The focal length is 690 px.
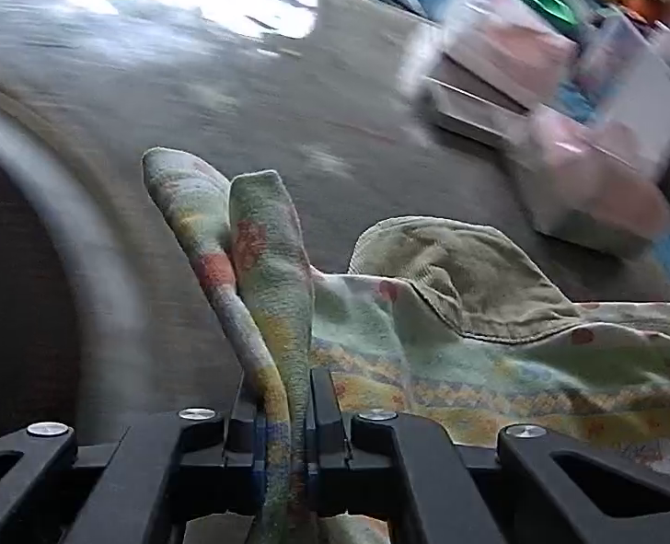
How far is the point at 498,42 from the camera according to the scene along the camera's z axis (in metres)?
0.563

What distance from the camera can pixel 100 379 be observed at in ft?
0.767

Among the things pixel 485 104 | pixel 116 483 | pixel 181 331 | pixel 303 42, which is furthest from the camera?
pixel 485 104

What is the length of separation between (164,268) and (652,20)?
1.959m

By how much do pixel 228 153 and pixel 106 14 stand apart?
4.58 inches

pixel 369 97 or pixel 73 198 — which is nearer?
pixel 73 198

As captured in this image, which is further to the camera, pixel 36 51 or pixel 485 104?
pixel 485 104

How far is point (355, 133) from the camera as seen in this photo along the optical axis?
0.420 metres

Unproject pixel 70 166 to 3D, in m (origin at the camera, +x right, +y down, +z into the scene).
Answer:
(-0.114, -0.045, 0.279)

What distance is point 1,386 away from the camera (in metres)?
0.211

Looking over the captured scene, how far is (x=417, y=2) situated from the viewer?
1.550m

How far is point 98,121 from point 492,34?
0.381 meters

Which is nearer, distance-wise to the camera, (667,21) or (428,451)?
(428,451)

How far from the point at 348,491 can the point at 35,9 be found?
32.5cm

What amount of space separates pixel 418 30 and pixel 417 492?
1.819ft

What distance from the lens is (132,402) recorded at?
0.234 metres

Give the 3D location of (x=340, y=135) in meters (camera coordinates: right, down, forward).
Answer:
(0.004, -0.082, 0.409)

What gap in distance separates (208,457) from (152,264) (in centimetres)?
17.6

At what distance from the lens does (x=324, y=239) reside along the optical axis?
1.124 ft

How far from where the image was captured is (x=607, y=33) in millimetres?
1686

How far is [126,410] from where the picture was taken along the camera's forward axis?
23.1 centimetres

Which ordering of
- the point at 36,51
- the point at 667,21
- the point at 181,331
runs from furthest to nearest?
1. the point at 667,21
2. the point at 36,51
3. the point at 181,331

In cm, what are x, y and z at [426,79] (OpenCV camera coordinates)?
(7.0, -14.4, 50.3)
